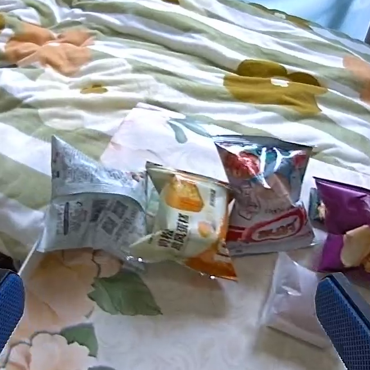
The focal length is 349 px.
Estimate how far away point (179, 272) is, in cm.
34.1
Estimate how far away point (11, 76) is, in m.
0.76
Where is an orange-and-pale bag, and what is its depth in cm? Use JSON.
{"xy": [189, 225], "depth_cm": 31.2}
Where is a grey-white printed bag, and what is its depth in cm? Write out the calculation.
Location: (87, 208)
Endpoints: (51, 194), (145, 207)
Size in pixels = √((145 - 51)² + (207 - 194)²) = 95 px
Actual size ≈ 8.8 cm
Depth = focal length × actual size / size in pixels = 349 × 8.8 / 95 = 32.3 cm
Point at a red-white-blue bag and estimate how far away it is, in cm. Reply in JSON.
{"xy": [265, 191], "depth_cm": 33.2}
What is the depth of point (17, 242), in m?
0.61
